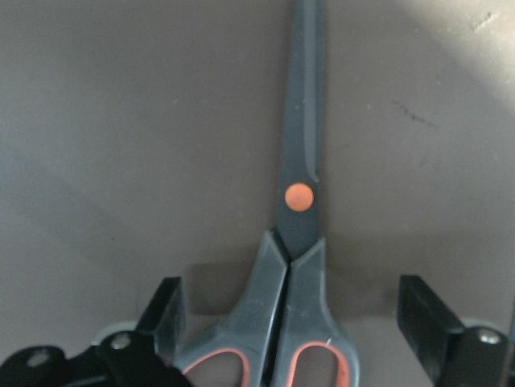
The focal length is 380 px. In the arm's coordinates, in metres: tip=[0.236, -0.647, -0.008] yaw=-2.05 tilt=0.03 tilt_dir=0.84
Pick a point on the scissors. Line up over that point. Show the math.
Scissors: at (279, 318)
Going straight down, the gripper lands at: (291, 284)
Offset right in the picture ≈ -0.005 m
Offset up in the picture ≈ -0.005 m
Picture right, in the arm's axes = (cos(yaw), sin(yaw)) = (cos(-2.05), sin(-2.05)) = (-0.461, -0.887)
Picture up, in the arm's axes = (-sin(yaw), cos(yaw)) = (0.887, -0.461)
Move = offset right * picture right + offset up * picture up = -0.005 * (-0.461, -0.887) + (-0.005) * (0.887, -0.461) = (-0.002, 0.007) m
New position = tip + move = (0.236, -0.647) + (-0.002, 0.007) = (0.234, -0.640) m
Distance to move = sqrt((-0.002)^2 + 0.007^2) = 0.007 m
Lined up to begin with (within 0.02 m)? 0.007 < 0.02, so yes
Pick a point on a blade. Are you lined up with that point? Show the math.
Blade: at (298, 226)
Going straight down, the gripper lands at: (291, 284)
Offset right in the picture ≈ 0.002 m
Offset up in the picture ≈ 0.030 m
Picture right, in the arm's axes = (cos(yaw), sin(yaw)) = (cos(-2.05), sin(-2.05)) = (-0.461, -0.887)
Picture up, in the arm's axes = (-sin(yaw), cos(yaw)) = (0.887, -0.461)
Move = offset right * picture right + offset up * picture up = 0.002 * (-0.461, -0.887) + 0.030 * (0.887, -0.461) = (0.026, -0.016) m
New position = tip + move = (0.236, -0.647) + (0.026, -0.016) = (0.262, -0.663) m
Distance to move = sqrt(0.026^2 + (-0.016)^2) = 0.031 m
Lined up (within 0.02 m)? 0.031 >= 0.02, so no
